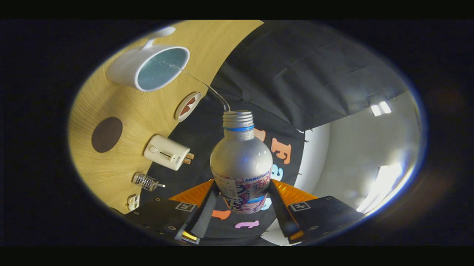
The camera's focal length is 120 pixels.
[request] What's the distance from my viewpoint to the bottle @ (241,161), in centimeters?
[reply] 10.0 centimeters
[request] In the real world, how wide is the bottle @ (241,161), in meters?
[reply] 0.059 meters
